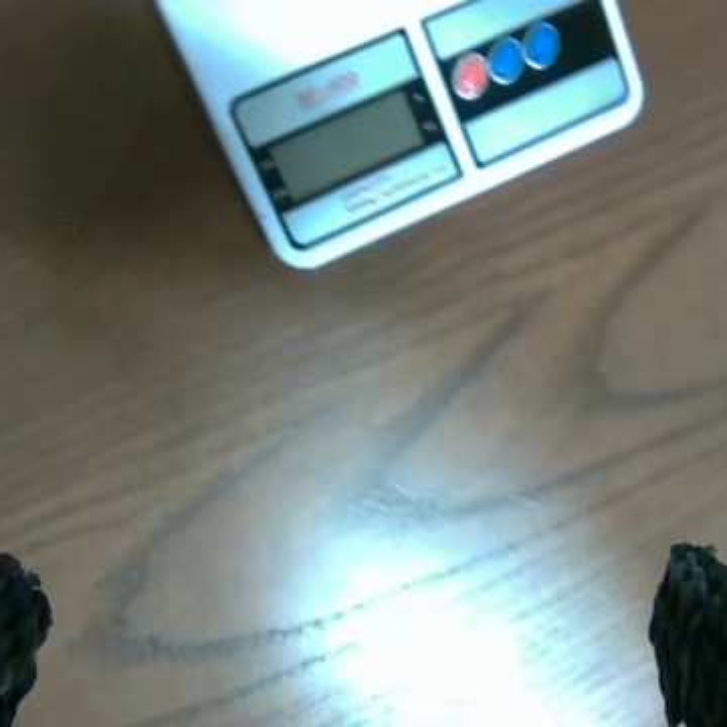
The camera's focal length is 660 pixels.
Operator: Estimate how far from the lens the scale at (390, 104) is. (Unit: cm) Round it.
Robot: roughly 23 cm
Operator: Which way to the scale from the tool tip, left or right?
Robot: right
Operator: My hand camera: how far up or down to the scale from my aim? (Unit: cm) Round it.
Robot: 5 cm up
